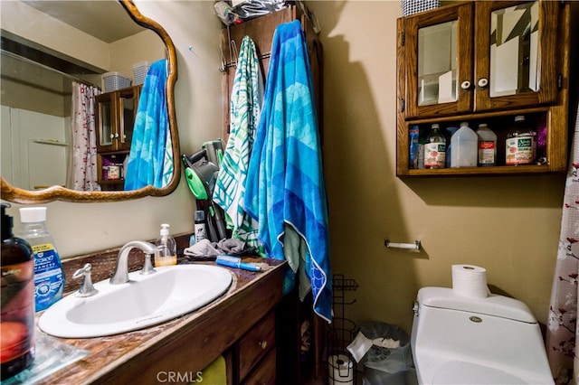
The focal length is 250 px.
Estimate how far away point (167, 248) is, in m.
0.868
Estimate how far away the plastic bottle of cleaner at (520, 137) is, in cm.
99.2
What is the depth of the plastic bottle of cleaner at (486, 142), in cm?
106.6
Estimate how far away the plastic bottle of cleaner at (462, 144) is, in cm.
107.7
